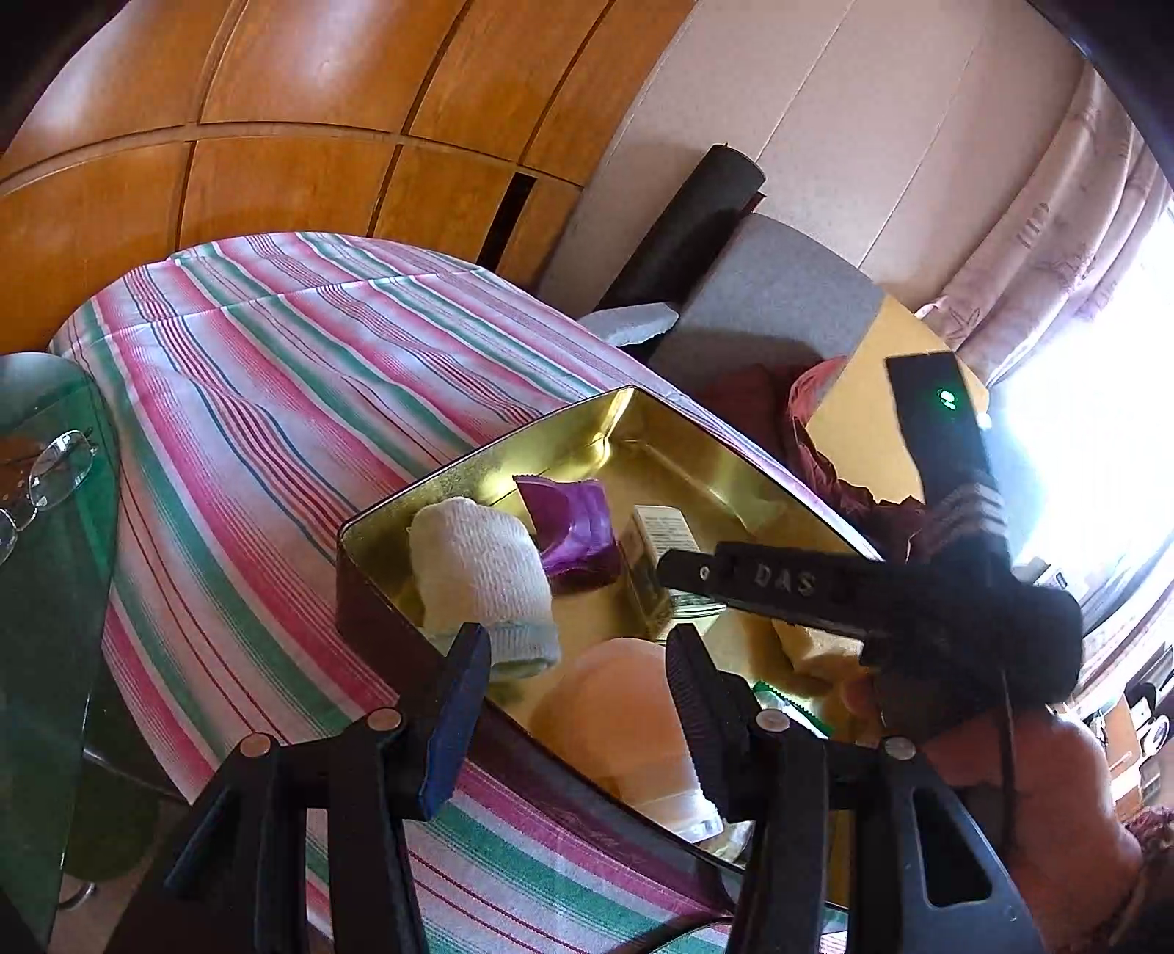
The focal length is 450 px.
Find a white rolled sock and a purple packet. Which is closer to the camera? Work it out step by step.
White rolled sock: pixel (478, 565), depth ≈ 16.3 cm
Purple packet: pixel (573, 529), depth ≈ 22.3 cm
Depths: 16.3 < 22.3
Closer: white rolled sock
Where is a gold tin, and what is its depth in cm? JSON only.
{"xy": [469, 470], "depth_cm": 20.1}
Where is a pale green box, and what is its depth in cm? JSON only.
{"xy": [660, 535], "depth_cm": 23.7}
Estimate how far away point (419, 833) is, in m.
0.119
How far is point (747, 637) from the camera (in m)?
0.262
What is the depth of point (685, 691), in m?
0.098
